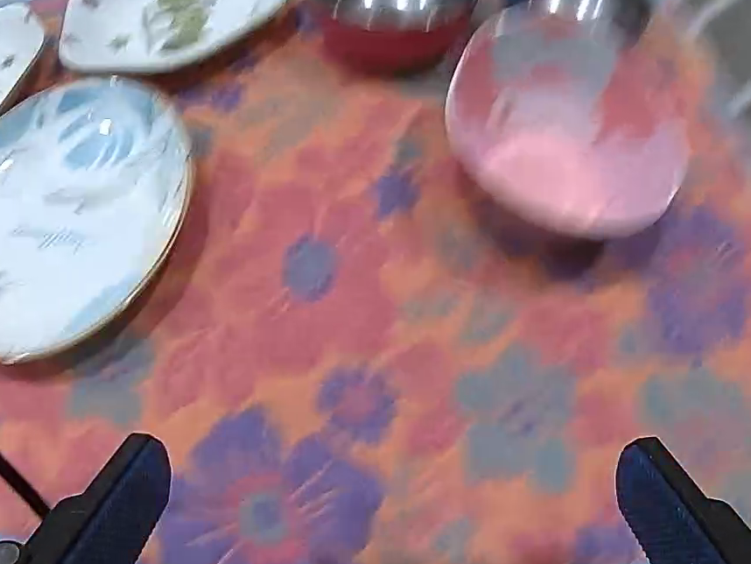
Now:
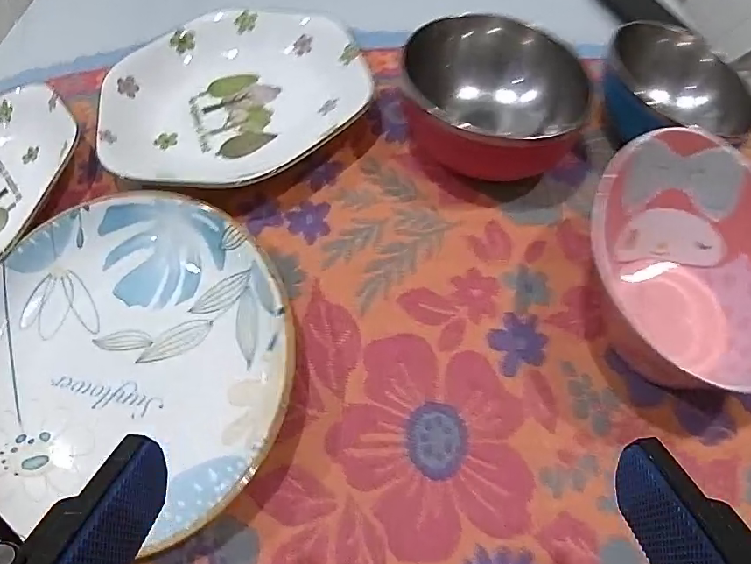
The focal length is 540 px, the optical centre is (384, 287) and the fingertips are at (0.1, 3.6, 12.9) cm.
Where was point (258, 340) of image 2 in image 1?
[169, 188]
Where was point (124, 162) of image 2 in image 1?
[82, 60]
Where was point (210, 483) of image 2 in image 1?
[118, 296]
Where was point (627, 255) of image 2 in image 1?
[493, 120]
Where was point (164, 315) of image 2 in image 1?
[101, 174]
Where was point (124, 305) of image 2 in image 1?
[71, 168]
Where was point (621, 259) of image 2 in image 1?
[486, 123]
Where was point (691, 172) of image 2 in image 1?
[560, 52]
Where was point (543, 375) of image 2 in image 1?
[413, 221]
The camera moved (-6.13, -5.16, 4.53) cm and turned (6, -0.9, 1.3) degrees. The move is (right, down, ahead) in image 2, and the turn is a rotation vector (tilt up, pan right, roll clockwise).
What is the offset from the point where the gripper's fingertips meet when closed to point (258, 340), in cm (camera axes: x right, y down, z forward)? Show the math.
Match in image 1: (169, 188)
Lens distortion: too large to triangulate
Depth by eye ~ 26.1 cm
Right of the camera = (x - centre x) * depth / focal length = (258 - 384) * 26.1 / 540 = -6.1 cm
Down from the camera = (y - centre y) * depth / focal length = (340 - 287) * 26.1 / 540 = 2.6 cm
From the fingertips = (right, down, depth) - fingertips = (-6.1, 2.6, 26.1) - (0.1, 3.6, 12.9) = (-6.2, -1.0, 13.2) cm
Would closing now pinch that exact spot? no
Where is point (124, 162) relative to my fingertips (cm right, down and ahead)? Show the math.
Match in image 1: (82, 60)
Lens distortion: too large to triangulate
Depth by eye ~ 30.3 cm
Right of the camera ~ -16.2 cm
Down from the camera ~ -7.8 cm
From the fingertips = (right, down, depth) - fingertips = (-16.2, -7.8, 30.3) - (0.1, 3.6, 12.9) = (-16.3, -11.4, 17.4) cm
Would closing now pinch that exact spot? no
